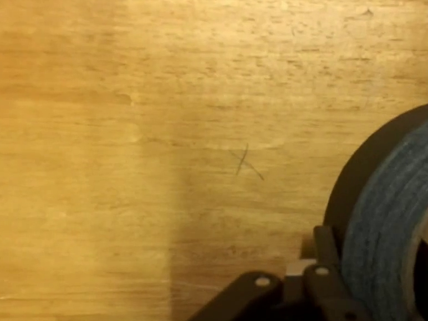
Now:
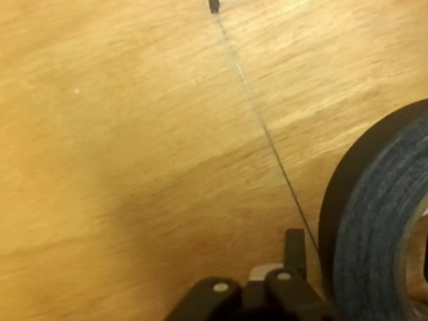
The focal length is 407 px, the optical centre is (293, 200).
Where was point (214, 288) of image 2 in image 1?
on the gripper
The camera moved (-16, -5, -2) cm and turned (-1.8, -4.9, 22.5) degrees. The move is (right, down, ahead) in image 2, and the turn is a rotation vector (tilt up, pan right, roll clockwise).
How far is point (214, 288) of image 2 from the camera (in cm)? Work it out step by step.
Same point in image 1: it moves with the camera, so can't triangulate
Depth by eye ≈ 11.3 cm
